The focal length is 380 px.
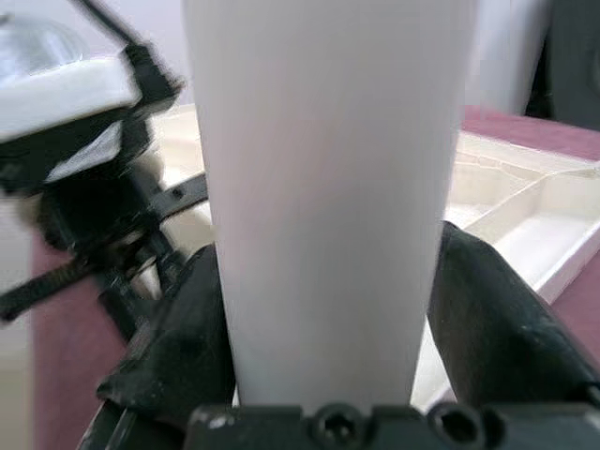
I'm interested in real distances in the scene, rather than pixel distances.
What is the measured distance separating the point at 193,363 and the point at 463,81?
2.39 inches

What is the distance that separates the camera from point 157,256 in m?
0.15

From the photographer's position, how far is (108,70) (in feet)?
0.31

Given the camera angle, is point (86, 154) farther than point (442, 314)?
Yes

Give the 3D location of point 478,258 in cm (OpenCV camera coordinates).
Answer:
(3.3, 0.7, 7.0)

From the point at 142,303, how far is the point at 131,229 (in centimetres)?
3.2

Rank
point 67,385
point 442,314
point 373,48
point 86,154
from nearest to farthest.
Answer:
point 373,48, point 442,314, point 86,154, point 67,385

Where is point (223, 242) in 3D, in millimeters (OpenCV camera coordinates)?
(-13, 4, 61)

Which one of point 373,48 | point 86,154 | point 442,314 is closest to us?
point 373,48

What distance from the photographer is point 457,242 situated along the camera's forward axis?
7.5 centimetres

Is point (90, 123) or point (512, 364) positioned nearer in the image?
point (512, 364)

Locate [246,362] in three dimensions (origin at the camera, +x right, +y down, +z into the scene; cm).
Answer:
(-1.0, 2.5, 6.6)

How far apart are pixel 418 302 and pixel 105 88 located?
0.295ft

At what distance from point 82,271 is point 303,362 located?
0.430 feet

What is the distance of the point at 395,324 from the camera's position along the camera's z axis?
0.202 feet

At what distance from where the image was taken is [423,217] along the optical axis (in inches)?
2.27

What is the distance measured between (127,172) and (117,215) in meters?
0.02

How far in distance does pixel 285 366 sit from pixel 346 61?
49mm

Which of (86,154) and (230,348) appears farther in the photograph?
(86,154)

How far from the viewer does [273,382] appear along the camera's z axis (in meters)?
0.07

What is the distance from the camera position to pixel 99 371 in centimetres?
23.3

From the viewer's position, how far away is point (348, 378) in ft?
0.21

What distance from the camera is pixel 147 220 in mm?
140
